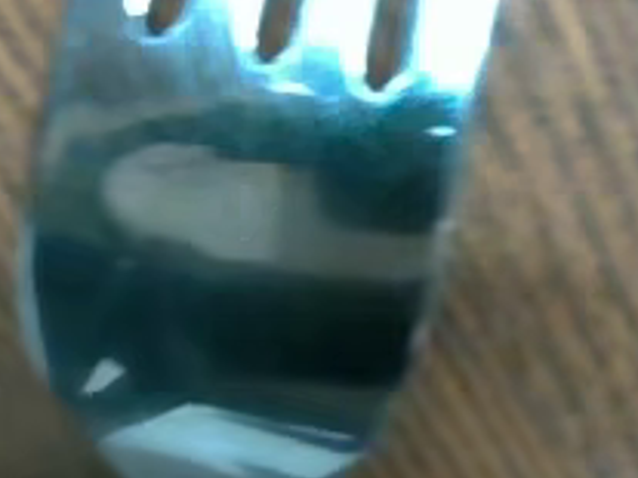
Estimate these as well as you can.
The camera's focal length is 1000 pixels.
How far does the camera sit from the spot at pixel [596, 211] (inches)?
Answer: Approximately 3.0 in
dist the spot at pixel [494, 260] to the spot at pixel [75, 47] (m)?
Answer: Approximately 0.034 m
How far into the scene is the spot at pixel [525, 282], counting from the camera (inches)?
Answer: Approximately 3.1 in
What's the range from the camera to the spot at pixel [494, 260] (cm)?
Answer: Approximately 7.8 cm
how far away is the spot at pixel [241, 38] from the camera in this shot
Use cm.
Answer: Approximately 7.1 cm
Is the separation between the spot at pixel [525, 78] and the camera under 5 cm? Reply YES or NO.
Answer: NO
